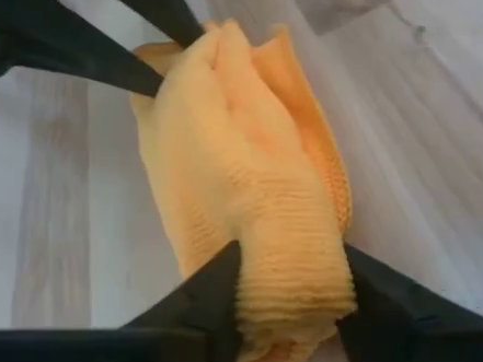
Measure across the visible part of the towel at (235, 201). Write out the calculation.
Real size ≈ 6.6 cm
Endpoints: (164, 227), (341, 165)
Size in pixels = sqrt((341 - 164)^2 + (227 - 165)^2) = 188 px
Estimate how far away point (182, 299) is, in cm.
6.8
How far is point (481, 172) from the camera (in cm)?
10.8
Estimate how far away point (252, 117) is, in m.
0.125
